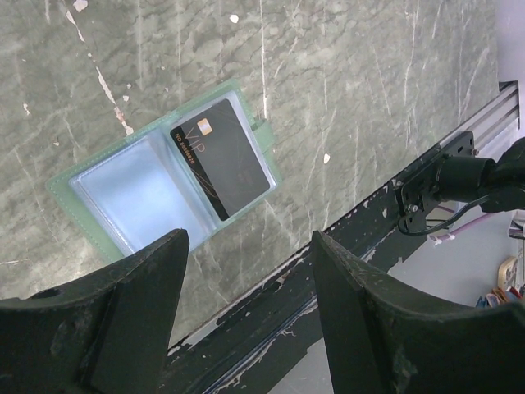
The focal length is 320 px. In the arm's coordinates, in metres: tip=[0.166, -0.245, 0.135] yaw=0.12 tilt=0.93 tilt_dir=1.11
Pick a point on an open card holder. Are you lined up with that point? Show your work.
Open card holder: at (131, 193)
Going straight down, the gripper lands at: (264, 239)
Gap right in the image ≈ -0.031 m
Gap up in the image ≈ 0.013 m
Image right, in the arm's axes = (cos(yaw), sin(yaw)) = (cos(0.12), sin(0.12)) = (0.993, 0.120)
Image up, in the arm's axes = (-sin(yaw), cos(yaw)) = (-0.120, 0.993)
Move = gap right × image right + gap up × image up = -0.031 × (0.993, 0.120) + 0.013 × (-0.120, 0.993) = (-0.032, 0.009) m
Goal = tip + move = (0.166, -0.245) + (-0.032, 0.009) = (0.134, -0.236) m
Distance to move = √((-0.032)² + 0.009²) = 0.033 m
Lined up (within 0.02 m)? 0.033 ≥ 0.02, so no
